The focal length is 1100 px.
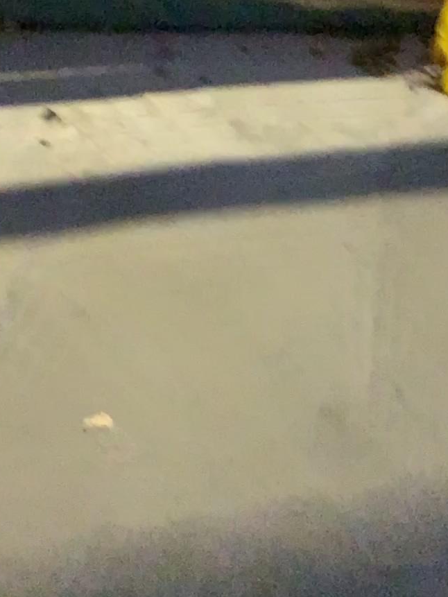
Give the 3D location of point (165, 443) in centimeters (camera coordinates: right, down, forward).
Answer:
(-10, 25, 198)

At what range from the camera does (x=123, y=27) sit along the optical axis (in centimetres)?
342

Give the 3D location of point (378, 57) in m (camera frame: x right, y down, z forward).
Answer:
(0.46, -0.72, 3.21)

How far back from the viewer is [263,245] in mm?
2444

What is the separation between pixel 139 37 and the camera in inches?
133

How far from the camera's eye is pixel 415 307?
2238 mm

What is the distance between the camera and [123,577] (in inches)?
69.3

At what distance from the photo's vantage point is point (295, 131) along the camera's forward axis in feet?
9.44

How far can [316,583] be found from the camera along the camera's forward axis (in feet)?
5.64

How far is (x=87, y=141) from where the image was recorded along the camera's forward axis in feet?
9.37

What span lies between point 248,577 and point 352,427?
36 centimetres

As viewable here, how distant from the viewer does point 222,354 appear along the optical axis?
2.16 metres

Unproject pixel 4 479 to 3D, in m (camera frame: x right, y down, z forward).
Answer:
(-0.37, 0.30, 1.94)
